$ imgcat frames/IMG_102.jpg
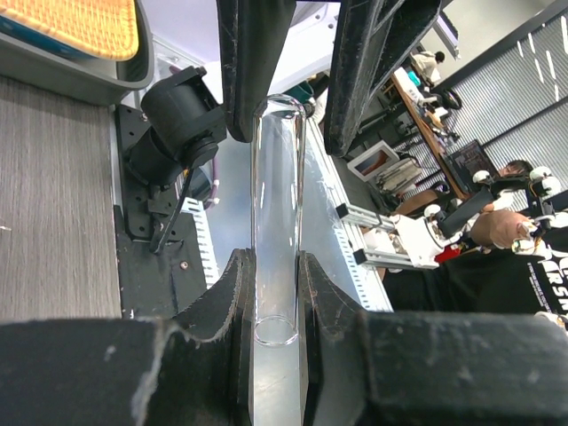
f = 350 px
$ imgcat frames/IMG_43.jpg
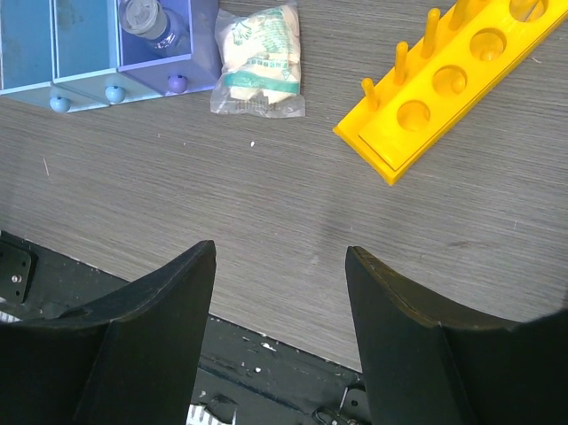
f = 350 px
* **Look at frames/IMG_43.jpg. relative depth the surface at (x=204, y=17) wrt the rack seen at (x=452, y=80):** 4 inches
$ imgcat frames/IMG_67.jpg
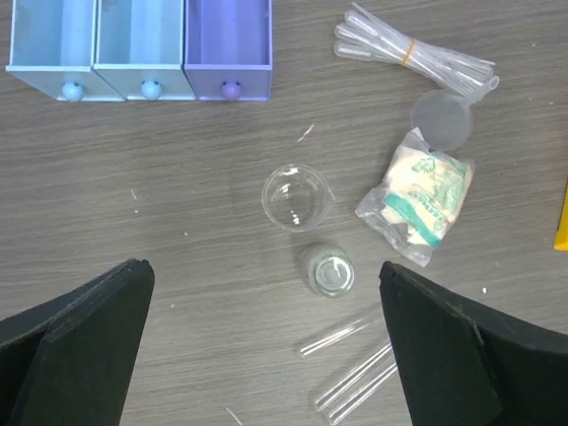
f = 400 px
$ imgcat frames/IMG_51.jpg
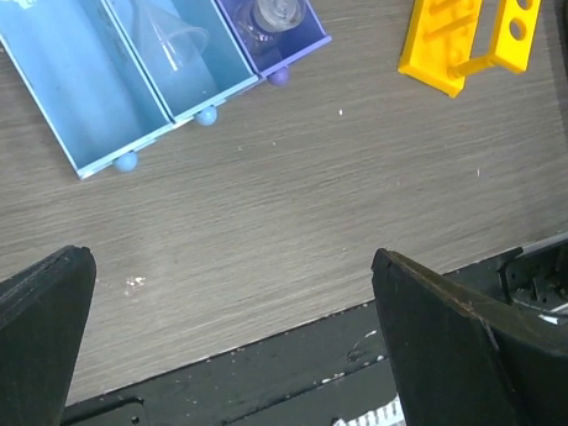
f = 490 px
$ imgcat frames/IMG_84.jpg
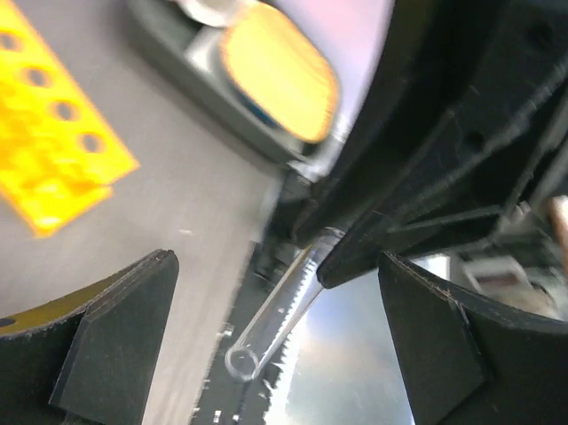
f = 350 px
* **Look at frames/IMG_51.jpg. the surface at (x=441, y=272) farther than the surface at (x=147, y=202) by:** 5 inches
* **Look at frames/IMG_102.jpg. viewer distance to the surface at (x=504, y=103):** 142 inches
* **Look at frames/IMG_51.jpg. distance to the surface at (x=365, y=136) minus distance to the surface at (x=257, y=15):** 5 inches
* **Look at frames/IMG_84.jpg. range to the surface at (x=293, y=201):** 22 inches
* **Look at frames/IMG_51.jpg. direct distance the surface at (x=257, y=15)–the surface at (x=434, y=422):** 13 inches
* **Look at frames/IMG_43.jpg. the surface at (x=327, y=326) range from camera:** 14 inches
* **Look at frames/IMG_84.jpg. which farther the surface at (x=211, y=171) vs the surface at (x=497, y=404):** the surface at (x=211, y=171)
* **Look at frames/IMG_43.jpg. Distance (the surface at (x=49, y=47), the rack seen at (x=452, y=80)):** 18 inches
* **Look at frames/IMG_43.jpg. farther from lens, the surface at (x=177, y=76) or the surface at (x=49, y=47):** the surface at (x=49, y=47)
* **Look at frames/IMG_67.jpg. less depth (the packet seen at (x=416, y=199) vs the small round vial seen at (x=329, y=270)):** the small round vial
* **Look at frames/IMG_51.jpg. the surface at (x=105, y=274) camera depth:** 15 inches
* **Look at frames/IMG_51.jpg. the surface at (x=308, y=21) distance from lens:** 16 inches
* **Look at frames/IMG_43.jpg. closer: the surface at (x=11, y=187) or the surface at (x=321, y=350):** the surface at (x=321, y=350)
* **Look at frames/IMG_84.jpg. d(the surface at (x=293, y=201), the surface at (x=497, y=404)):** 19 inches
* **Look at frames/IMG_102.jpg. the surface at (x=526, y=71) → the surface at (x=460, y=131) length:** 32 inches
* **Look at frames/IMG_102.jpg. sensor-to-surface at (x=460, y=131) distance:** 153 inches
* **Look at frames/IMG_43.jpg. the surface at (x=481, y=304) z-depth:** 12 inches
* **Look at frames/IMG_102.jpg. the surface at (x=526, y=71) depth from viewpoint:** 138 inches
